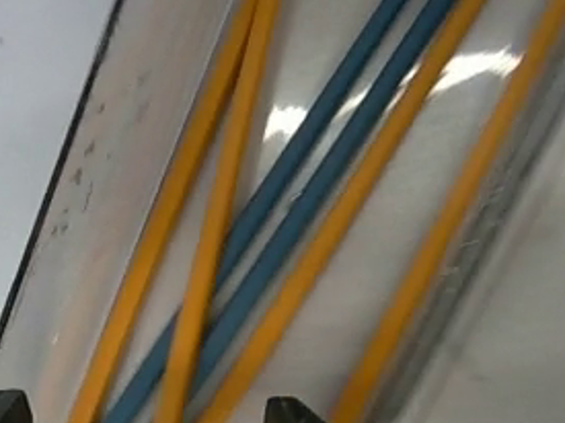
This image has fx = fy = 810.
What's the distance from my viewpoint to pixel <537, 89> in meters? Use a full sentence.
In camera coordinates, pixel <537, 89> has a depth of 0.193 metres.
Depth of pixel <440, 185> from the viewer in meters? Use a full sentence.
The camera sees pixel <440, 185> at a depth of 0.198 metres.
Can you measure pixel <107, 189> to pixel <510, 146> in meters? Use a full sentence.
The real-world distance between pixel <107, 189> and pixel <510, 146> is approximately 0.100 metres.
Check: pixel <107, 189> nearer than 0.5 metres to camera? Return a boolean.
True
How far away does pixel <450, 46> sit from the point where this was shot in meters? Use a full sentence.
Relative to the camera, pixel <450, 46> sits at a depth of 0.196 metres.
